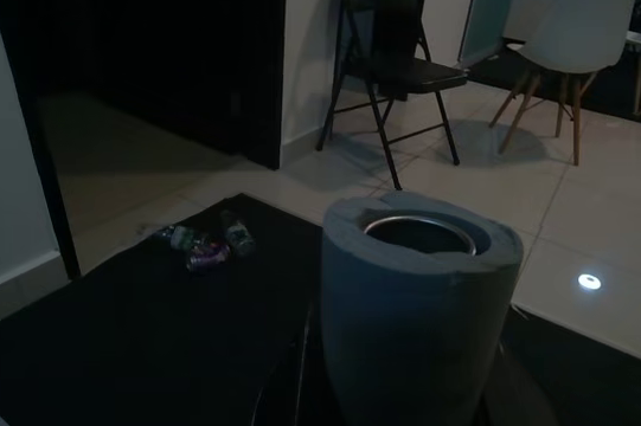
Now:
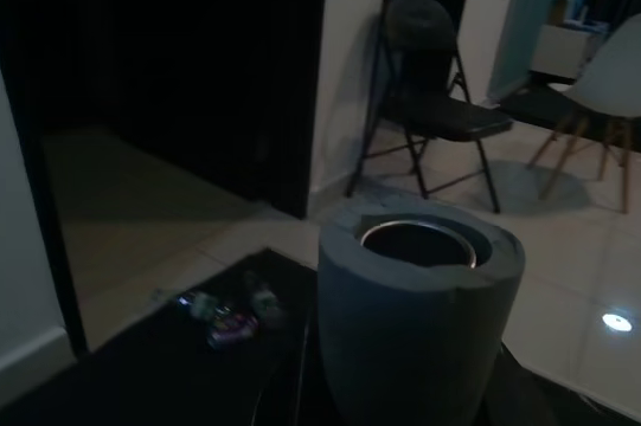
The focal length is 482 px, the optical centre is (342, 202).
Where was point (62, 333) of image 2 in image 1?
[57, 255]
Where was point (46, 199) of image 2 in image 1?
[40, 132]
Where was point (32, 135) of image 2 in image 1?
[25, 74]
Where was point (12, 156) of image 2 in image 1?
[9, 92]
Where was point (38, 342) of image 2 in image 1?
[37, 261]
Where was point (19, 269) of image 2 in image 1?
[19, 193]
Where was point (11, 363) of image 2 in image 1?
[15, 277]
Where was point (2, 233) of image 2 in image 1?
[3, 160]
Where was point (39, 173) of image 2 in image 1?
[33, 108]
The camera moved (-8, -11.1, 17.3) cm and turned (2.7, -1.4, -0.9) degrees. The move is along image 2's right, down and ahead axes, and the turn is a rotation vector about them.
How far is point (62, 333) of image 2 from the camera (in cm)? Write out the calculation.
In image 1: (57, 255)
Lens distortion: small
With the camera's turn undone = (57, 255) rotated by (-2.7, 1.4, 0.9) degrees = (70, 273)
Parallax in y = 273 - 333 = -60 px
Pixels from centre = 273 - 202 = 71 px
Depth = (focal length * move down - pixels from centre * move ahead) / parallax = (482 * (-11.1) - 71 * 17.3) / (-60) = (-5350.2 - 1228.3) / (-60) = -6578.5 / (-60) = 109.6 cm
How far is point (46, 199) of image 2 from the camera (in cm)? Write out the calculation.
In image 1: (40, 132)
Lens distortion: small
With the camera's turn undone = (40, 132) rotated by (-2.7, 1.4, 0.9) degrees = (59, 151)
Parallax in y = 151 - 199 = -48 px
Pixels from centre = 151 - 202 = -51 px
Depth = (focal length * move down - pixels from centre * move ahead) / parallax = (482 * (-11.1) - (-51) * 17.3) / (-48) = (-5350.2 - (-882.3)) / (-48) = -4467.9 / (-48) = 93.1 cm
